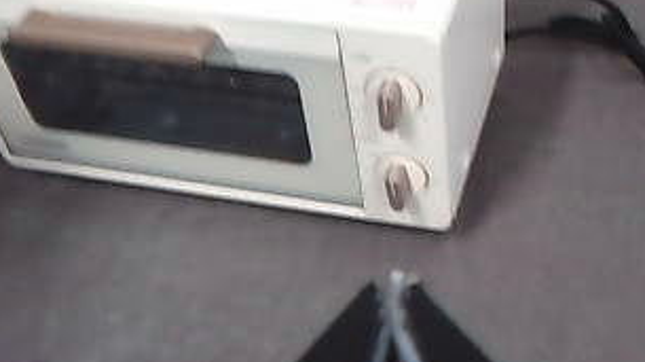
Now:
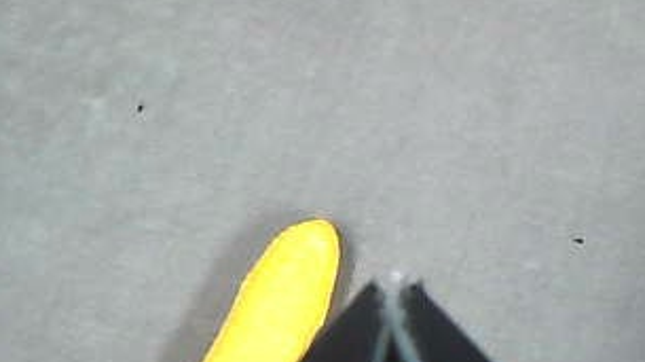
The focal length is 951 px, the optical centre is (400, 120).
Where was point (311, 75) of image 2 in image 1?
hidden
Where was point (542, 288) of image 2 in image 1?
out of view
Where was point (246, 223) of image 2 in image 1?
out of view
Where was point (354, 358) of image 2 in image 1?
on the gripper
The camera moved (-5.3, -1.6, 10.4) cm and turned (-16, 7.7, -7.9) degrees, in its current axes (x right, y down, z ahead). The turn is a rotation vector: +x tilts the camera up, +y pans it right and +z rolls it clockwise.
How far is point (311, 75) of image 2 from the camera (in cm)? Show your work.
Same point in image 1: hidden, so can't triangulate
Depth ≈ 54.3 cm
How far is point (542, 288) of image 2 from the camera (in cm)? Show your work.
Same point in image 1: out of view, so can't triangulate
Depth ≈ 49.4 cm
